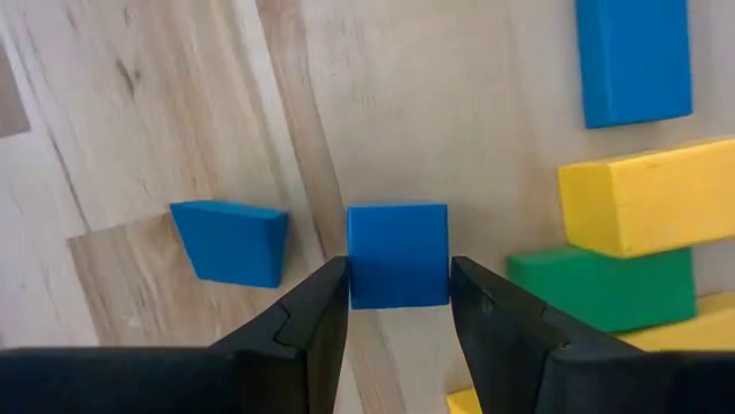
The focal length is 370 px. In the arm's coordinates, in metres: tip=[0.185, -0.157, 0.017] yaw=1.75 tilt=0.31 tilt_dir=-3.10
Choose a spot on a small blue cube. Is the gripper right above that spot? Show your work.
Small blue cube: pixel (399, 253)
Going straight down, the gripper lands at: (404, 275)
Offset right in the picture ≈ -0.002 m
Offset up in the picture ≈ 0.006 m
Picture right, in the arm's axes = (cos(yaw), sin(yaw)) = (cos(1.75), sin(1.75)) = (-0.178, 0.984)
Picture up, in the arm's axes = (-sin(yaw), cos(yaw)) = (-0.984, -0.178)
Move = offset right × picture right + offset up × picture up = -0.002 × (-0.178, 0.984) + 0.006 × (-0.984, -0.178) = (-0.006, -0.003) m
New position = tip + move = (0.185, -0.157) + (-0.006, -0.003) = (0.179, -0.160) m
Length of the move = √((-0.006)² + (-0.003)²) = 0.007 m
Lined up (within 0.02 m)? 0.007 < 0.02, so yes
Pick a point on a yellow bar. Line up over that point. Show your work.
Yellow bar: pixel (655, 209)
Going straight down, the gripper lands at: (404, 275)
Offset right in the picture ≈ 0.077 m
Offset up in the picture ≈ 0.019 m
Picture right, in the arm's axes = (cos(yaw), sin(yaw)) = (cos(1.75), sin(1.75)) = (-0.178, 0.984)
Picture up, in the arm's axes = (-sin(yaw), cos(yaw)) = (-0.984, -0.178)
Move = offset right × picture right + offset up × picture up = 0.077 × (-0.178, 0.984) + 0.019 × (-0.984, -0.178) = (-0.032, 0.072) m
New position = tip + move = (0.185, -0.157) + (-0.032, 0.072) = (0.153, -0.085) m
Length of the move = √((-0.032)² + 0.072²) = 0.079 m
Lined up already (within 0.02 m)? 0.079 ≥ 0.02, so no
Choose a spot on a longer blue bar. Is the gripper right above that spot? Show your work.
Longer blue bar: pixel (634, 60)
Going straight down, the gripper lands at: (404, 275)
Offset right in the picture ≈ 0.082 m
Offset up in the picture ≈ 0.070 m
Picture right, in the arm's axes = (cos(yaw), sin(yaw)) = (cos(1.75), sin(1.75)) = (-0.178, 0.984)
Picture up, in the arm's axes = (-sin(yaw), cos(yaw)) = (-0.984, -0.178)
Move = offset right × picture right + offset up × picture up = 0.082 × (-0.178, 0.984) + 0.070 × (-0.984, -0.178) = (-0.083, 0.068) m
New position = tip + move = (0.185, -0.157) + (-0.083, 0.068) = (0.102, -0.089) m
Length of the move = √((-0.083)² + 0.068²) = 0.107 m
Lined up (within 0.02 m)? 0.107 ≥ 0.02, so no
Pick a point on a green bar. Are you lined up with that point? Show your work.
Green bar: pixel (603, 289)
Going straight down, the gripper lands at: (404, 275)
Offset right in the picture ≈ 0.070 m
Offset up in the picture ≈ -0.009 m
Picture right, in the arm's axes = (cos(yaw), sin(yaw)) = (cos(1.75), sin(1.75)) = (-0.178, 0.984)
Picture up, in the arm's axes = (-sin(yaw), cos(yaw)) = (-0.984, -0.178)
Move = offset right × picture right + offset up × picture up = 0.070 × (-0.178, 0.984) + (-0.009) × (-0.984, -0.178) = (-0.004, 0.070) m
New position = tip + move = (0.185, -0.157) + (-0.004, 0.070) = (0.181, -0.087) m
Length of the move = √((-0.004)² + 0.070²) = 0.070 m
Lined up (within 0.02 m)? 0.070 ≥ 0.02, so no
